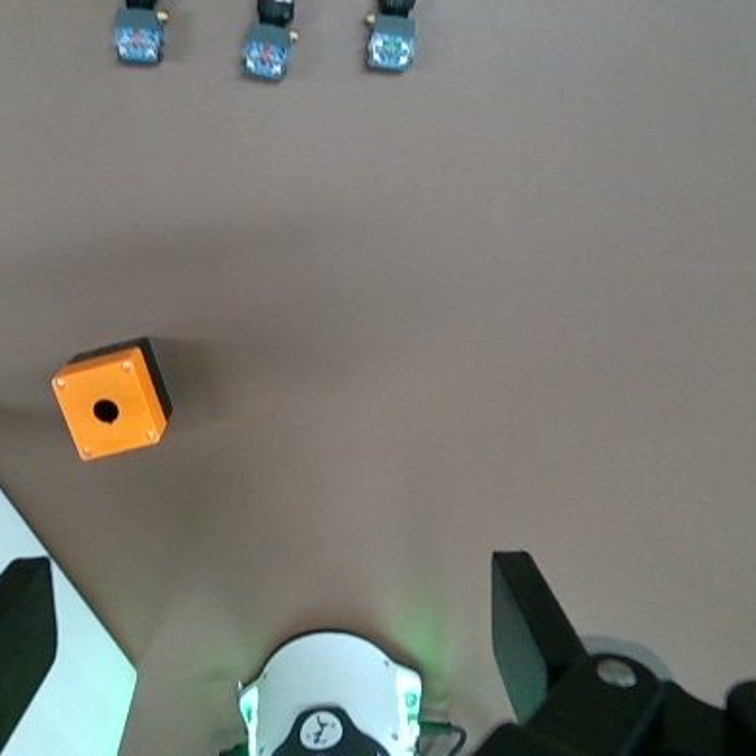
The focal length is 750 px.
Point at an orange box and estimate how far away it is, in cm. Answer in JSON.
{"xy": [110, 389], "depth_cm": 61.9}
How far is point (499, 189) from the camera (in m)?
0.636
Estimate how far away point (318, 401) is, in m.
0.689
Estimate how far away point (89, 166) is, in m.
0.632
